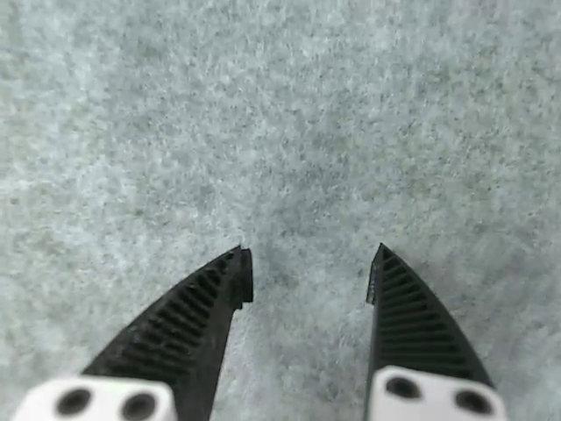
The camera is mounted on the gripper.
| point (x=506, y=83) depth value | 12.7 cm. |
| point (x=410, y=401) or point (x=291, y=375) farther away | Point (x=291, y=375). |
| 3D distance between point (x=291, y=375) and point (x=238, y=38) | 11.6 cm. |
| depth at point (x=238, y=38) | 11.8 cm. |
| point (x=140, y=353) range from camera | 8.6 cm. |
